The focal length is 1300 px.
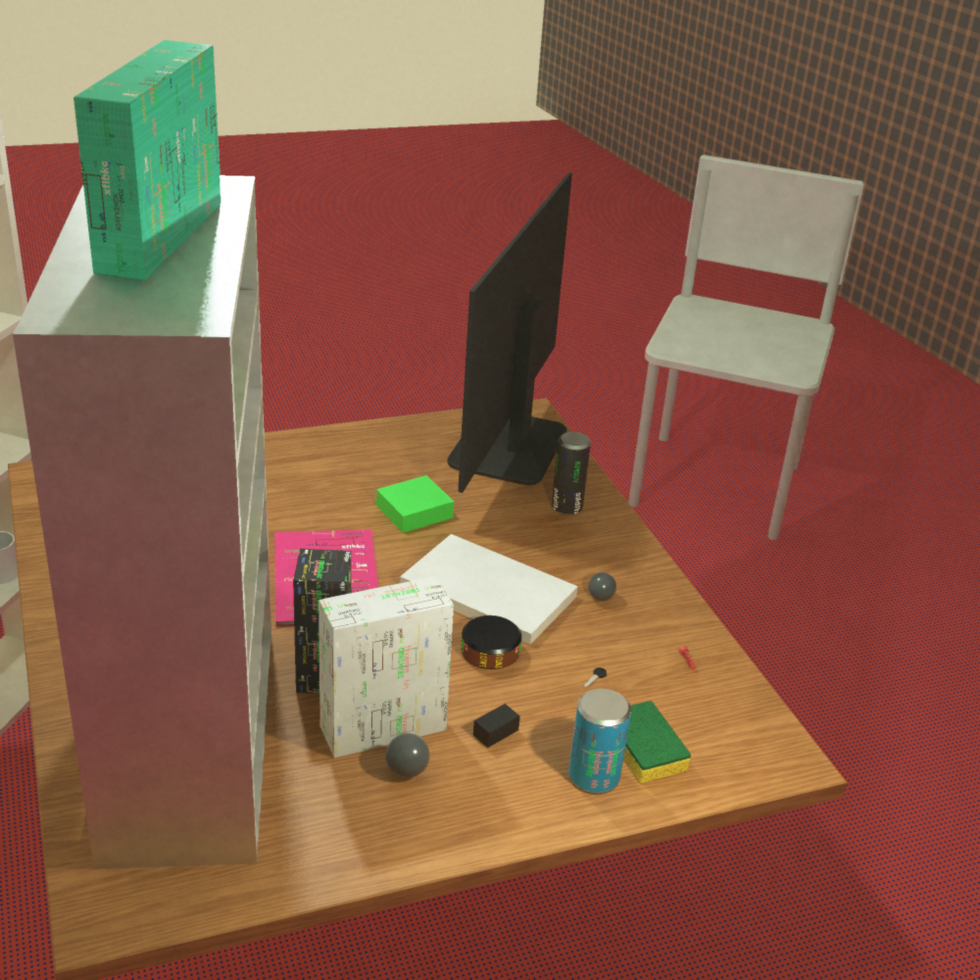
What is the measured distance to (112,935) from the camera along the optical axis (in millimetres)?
1406

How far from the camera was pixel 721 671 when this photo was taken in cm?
183.8

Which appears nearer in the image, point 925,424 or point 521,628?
point 521,628

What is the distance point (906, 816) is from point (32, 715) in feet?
5.742

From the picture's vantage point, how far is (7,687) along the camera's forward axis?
2.746 metres

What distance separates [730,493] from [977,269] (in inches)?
50.55

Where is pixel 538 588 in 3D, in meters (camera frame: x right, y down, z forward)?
(0.073, 0.147, 1.940)

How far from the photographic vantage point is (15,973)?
218.7 cm

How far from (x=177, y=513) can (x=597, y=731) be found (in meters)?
0.607

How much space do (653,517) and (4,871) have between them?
1.832 metres

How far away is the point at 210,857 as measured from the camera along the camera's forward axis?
1487 mm

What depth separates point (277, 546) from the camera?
6.591 feet

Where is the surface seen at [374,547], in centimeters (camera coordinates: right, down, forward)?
(-18.1, 9.0, 203.8)

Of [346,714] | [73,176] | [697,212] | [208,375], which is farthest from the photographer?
[73,176]

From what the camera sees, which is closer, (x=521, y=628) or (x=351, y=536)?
(x=521, y=628)

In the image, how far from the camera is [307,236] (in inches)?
194.72

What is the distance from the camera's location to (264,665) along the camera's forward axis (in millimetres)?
1766
